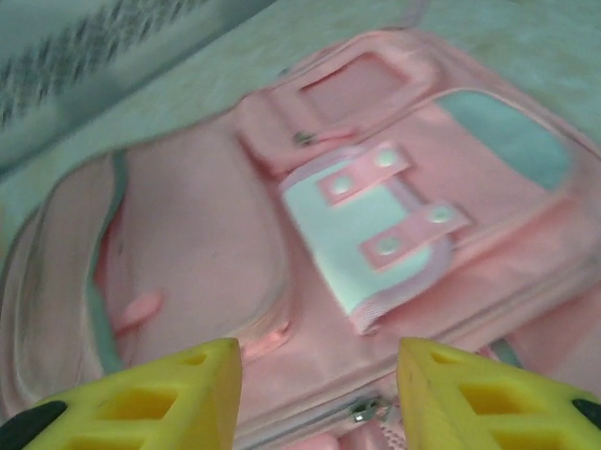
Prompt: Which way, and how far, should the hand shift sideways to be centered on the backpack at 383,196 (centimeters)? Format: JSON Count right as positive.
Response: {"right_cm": 3.7}

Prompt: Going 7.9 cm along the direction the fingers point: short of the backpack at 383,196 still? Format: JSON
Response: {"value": true}

